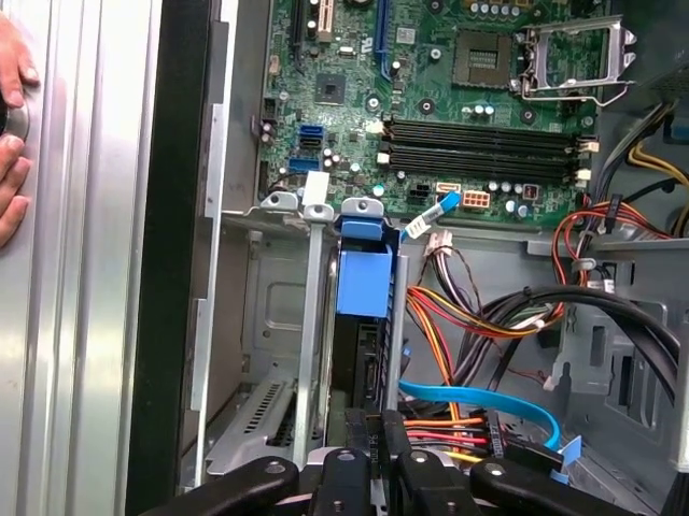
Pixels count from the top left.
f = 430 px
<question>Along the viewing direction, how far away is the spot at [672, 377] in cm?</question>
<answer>20.0 centimetres from the camera.</answer>
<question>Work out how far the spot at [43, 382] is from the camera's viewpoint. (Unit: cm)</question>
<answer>The depth is 34.1 centimetres.</answer>
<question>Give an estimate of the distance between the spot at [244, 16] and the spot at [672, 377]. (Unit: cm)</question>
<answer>Roughly 31.0 centimetres in a straight line.</answer>
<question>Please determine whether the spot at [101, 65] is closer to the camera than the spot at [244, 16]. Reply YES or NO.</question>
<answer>NO</answer>
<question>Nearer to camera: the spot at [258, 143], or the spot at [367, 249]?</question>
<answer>Going with the spot at [367, 249].</answer>
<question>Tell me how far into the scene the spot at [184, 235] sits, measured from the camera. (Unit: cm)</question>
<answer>Maybe 16.0 centimetres.</answer>
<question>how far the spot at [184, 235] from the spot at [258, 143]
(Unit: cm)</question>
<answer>It's about 17.3 centimetres.</answer>
